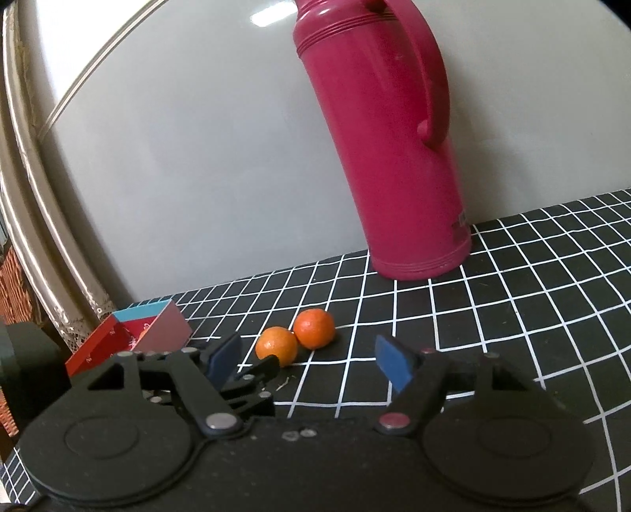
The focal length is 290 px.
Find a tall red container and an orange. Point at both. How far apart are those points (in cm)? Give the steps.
Tall red container: pixel (371, 57), depth ≈ 21.0 cm
Orange: pixel (279, 342), depth ≈ 25.5 cm
Offset in the image plane ≈ 26.9 cm
Depth offset = 25.5 - 21.0 = 4.5 cm
Straight-line distance = √(offset in the image plane² + depth offset²) = √(26.9² + 4.5²) = 27.3 cm
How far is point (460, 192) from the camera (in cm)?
28.0
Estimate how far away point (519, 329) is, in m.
0.19
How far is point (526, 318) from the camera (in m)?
0.20
